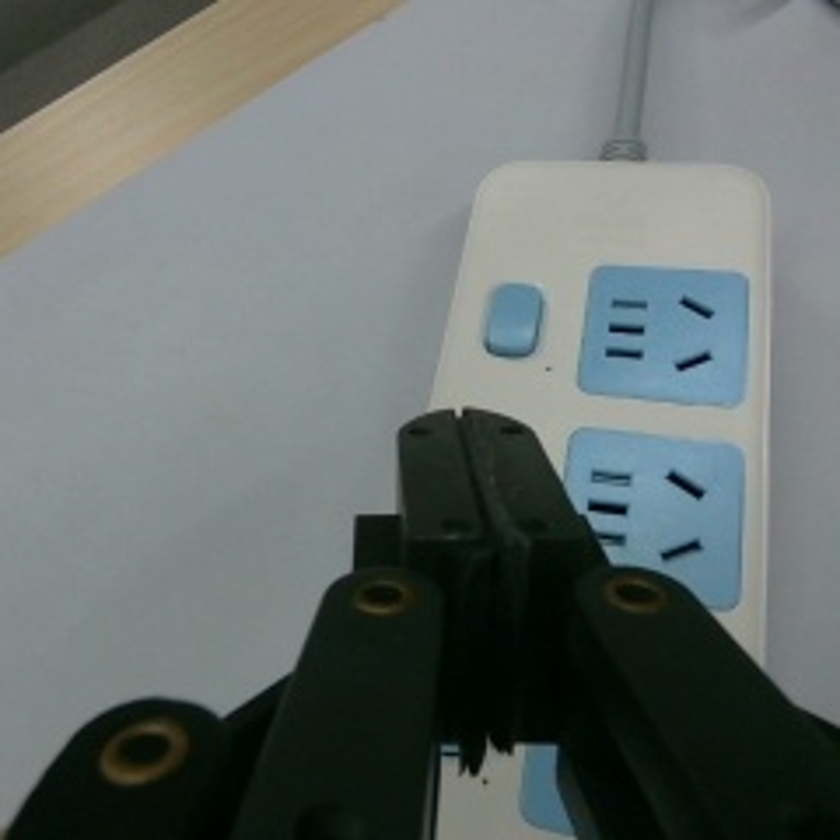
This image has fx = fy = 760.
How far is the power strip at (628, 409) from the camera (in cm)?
15.7
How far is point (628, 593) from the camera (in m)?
0.073
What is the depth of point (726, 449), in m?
0.152
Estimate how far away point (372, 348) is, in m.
0.216
